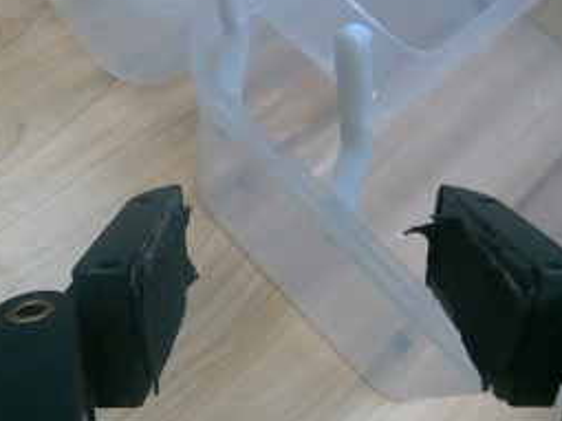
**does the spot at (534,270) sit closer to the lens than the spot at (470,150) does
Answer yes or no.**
Yes.

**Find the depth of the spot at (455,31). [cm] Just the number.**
35.7

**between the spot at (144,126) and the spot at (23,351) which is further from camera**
spot at (144,126)

